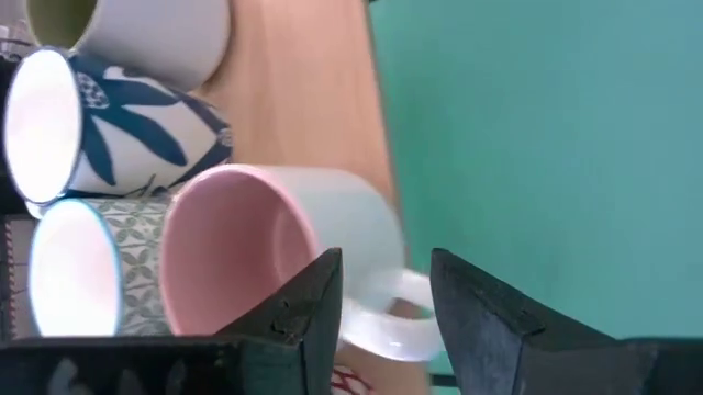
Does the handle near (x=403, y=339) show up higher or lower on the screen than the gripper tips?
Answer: lower
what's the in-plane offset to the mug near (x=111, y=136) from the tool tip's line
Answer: 0.132 m to the left, then 0.026 m up
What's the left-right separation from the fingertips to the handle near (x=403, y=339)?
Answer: 0.007 m to the right
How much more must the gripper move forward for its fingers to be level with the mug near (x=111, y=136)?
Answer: 0.079 m
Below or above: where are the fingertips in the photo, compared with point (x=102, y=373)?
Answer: above
